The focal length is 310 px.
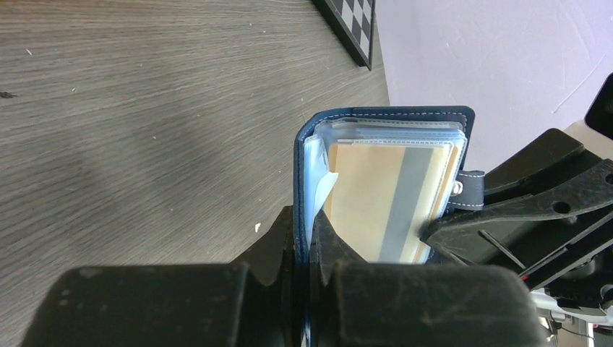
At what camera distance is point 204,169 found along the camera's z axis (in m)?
0.26

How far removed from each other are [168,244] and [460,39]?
0.66 meters

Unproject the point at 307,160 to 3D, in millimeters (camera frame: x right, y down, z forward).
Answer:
(0, -5, 114)

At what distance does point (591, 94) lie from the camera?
1.868 feet

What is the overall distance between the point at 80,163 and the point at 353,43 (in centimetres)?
41.9

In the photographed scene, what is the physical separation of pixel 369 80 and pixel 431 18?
7.75 inches

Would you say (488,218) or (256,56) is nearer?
(488,218)

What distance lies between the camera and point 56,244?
16.7 centimetres

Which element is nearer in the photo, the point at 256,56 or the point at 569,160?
the point at 569,160

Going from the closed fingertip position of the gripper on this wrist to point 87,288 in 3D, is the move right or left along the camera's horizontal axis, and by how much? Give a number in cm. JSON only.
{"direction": "left", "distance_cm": 2.0}

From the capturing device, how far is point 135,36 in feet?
0.69

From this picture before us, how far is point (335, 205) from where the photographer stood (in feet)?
0.52

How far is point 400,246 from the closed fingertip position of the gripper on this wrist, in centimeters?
6.9

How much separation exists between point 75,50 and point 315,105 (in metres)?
0.28

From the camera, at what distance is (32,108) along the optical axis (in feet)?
0.53

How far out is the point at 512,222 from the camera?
0.594 feet

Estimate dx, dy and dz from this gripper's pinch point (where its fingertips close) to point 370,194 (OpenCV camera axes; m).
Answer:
(0.035, -0.008, 0.005)

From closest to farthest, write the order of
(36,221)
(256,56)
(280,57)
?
(36,221)
(256,56)
(280,57)

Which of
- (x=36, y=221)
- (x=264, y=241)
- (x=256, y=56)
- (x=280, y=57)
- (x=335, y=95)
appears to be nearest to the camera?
(x=264, y=241)

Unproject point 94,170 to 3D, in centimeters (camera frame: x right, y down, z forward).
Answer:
(-12.7, -0.2, 18.5)

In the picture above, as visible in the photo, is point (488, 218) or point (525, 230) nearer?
point (488, 218)

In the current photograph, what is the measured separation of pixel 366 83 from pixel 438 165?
1.552 ft

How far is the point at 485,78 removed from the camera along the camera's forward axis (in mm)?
631

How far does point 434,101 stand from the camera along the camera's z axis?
0.69 m

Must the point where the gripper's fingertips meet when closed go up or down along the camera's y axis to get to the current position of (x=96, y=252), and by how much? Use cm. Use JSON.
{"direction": "down", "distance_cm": 2.8}

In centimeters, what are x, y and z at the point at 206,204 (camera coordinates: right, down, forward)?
(-8.2, 2.5, 25.5)

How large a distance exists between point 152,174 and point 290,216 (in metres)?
0.14
